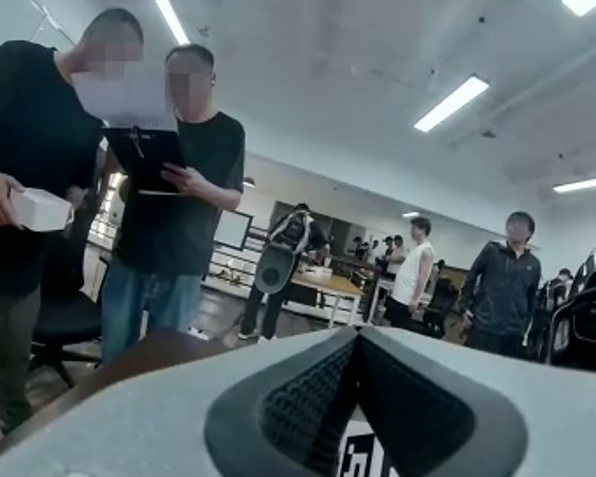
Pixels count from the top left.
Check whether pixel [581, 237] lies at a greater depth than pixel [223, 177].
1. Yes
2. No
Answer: 1
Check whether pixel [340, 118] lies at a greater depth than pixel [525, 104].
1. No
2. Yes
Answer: 2
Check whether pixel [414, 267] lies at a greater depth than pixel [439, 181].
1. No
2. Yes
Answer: 1
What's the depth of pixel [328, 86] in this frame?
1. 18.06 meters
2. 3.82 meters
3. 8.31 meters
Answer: 2
